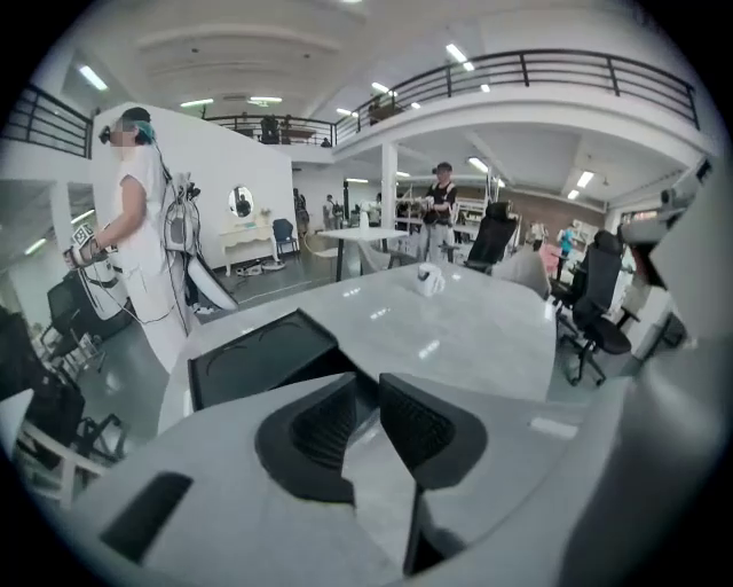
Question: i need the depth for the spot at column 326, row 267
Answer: Around 2.94 metres.

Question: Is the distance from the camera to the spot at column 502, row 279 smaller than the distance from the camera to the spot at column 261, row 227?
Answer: Yes.

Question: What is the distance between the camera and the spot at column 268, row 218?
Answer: Around 2.92 metres.

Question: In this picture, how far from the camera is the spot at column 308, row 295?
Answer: Around 0.58 metres.

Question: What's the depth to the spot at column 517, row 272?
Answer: Around 1.15 metres.

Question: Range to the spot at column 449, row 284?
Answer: Around 0.66 metres.

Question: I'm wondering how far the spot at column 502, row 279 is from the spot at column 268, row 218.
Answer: Around 3.69 metres.

